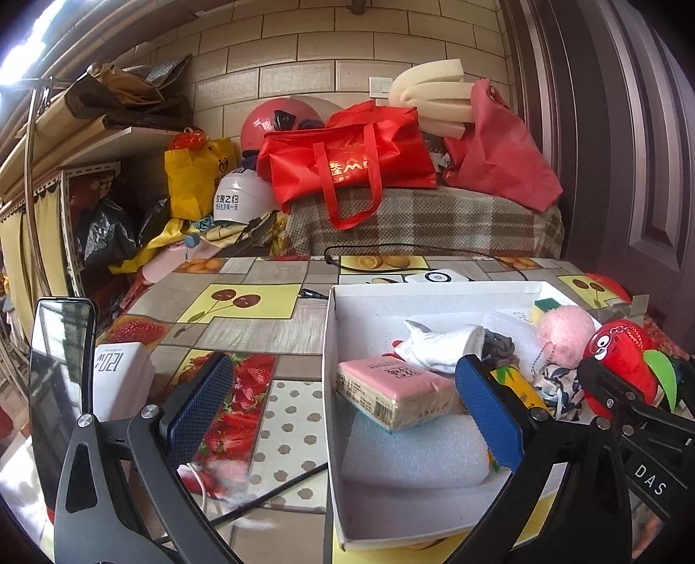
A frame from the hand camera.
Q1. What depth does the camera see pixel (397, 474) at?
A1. 117 mm

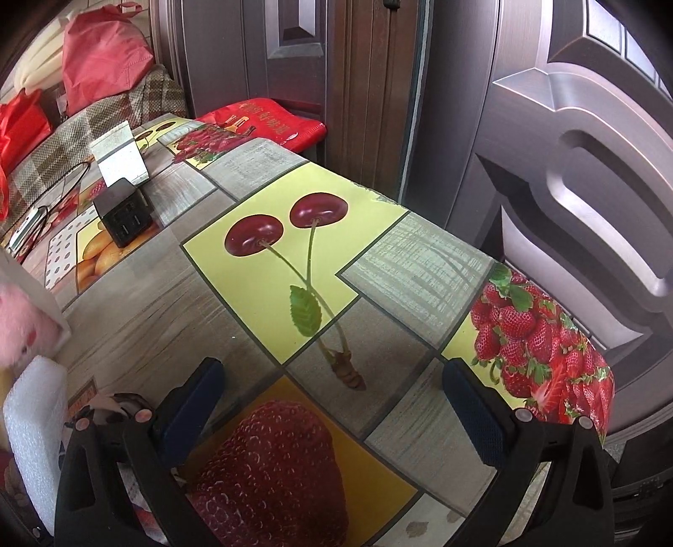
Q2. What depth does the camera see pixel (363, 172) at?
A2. 944 mm

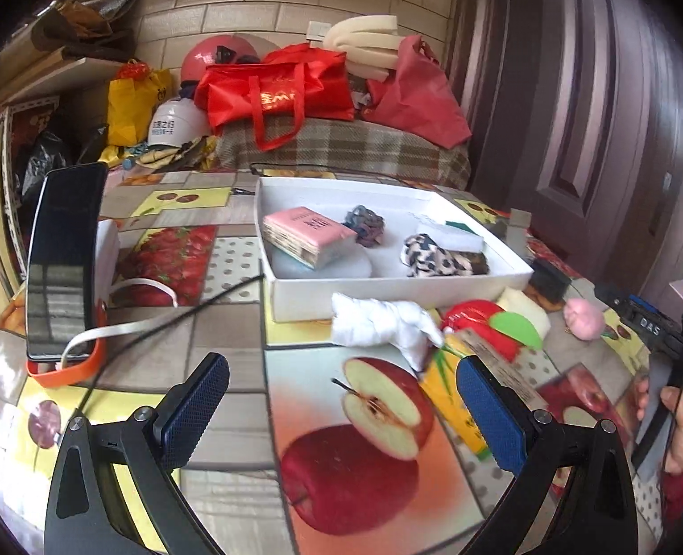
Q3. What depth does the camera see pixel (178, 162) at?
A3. 593 mm

